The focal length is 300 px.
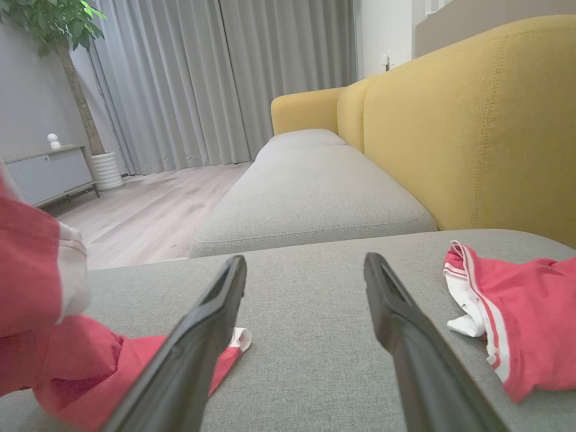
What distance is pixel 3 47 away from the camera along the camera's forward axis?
97.48 inches

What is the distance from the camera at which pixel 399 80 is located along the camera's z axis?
98.1cm

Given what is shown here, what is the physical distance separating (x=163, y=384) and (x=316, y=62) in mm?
3948

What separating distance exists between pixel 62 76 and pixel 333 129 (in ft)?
9.01

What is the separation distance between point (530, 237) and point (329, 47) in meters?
3.66

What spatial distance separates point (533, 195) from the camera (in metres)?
0.52

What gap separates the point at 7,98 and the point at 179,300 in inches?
125.94

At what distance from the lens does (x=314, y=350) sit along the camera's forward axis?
243 millimetres

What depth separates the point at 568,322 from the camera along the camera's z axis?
206 mm

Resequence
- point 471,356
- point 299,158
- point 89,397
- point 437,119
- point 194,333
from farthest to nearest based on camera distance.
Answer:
1. point 299,158
2. point 437,119
3. point 471,356
4. point 89,397
5. point 194,333

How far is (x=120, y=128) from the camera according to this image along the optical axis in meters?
3.73

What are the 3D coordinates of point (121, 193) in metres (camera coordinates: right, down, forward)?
(-1.665, -0.221, 3.044)

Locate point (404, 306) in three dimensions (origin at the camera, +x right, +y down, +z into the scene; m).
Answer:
(0.032, 0.025, 0.077)

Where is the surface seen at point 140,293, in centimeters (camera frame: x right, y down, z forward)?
(-18.6, 9.8, 37.2)

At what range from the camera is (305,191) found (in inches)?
30.58

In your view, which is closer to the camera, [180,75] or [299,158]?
[299,158]

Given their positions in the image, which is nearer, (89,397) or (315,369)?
(89,397)

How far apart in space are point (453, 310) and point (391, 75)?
3.531 feet

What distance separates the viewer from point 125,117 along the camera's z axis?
3.70 metres

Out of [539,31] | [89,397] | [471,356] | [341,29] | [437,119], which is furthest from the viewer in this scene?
[341,29]

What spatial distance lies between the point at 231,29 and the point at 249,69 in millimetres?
440

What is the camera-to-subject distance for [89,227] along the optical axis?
207.3 centimetres

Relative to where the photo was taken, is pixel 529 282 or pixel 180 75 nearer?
pixel 529 282
